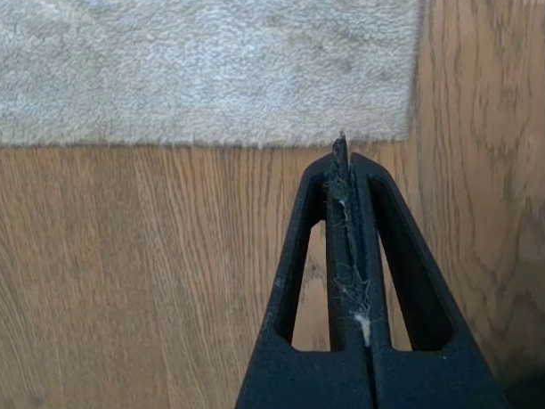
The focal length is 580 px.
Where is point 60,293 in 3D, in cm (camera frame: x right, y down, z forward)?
(-20.7, 8.7, 56.7)

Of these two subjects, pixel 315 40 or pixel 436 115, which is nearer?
pixel 315 40

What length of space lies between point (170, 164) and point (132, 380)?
0.250 metres

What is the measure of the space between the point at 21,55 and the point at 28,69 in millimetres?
12

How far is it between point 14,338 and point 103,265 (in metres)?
0.139

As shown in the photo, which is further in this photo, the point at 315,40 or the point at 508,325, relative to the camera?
the point at 508,325

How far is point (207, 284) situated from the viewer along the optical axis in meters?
0.552

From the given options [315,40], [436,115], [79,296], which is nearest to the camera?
[315,40]

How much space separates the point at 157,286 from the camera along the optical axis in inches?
21.89

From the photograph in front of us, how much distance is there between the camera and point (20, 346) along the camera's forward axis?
0.601 meters

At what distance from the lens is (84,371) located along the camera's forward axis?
60.7cm

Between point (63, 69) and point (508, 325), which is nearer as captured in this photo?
point (63, 69)

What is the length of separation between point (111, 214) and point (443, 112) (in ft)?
0.997

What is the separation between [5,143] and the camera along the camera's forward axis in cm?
49.5

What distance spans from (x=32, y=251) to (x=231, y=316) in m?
0.198

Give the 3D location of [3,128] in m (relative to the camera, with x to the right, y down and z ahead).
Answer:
(-0.226, -0.063, 0.489)

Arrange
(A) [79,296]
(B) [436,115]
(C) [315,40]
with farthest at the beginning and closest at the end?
(A) [79,296] → (B) [436,115] → (C) [315,40]

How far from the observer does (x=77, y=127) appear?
482 mm

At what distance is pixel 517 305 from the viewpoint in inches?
21.29

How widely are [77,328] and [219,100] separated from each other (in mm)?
288

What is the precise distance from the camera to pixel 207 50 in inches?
17.50

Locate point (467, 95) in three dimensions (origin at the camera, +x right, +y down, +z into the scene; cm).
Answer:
(15.8, -8.8, 46.1)

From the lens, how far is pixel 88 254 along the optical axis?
0.546 metres
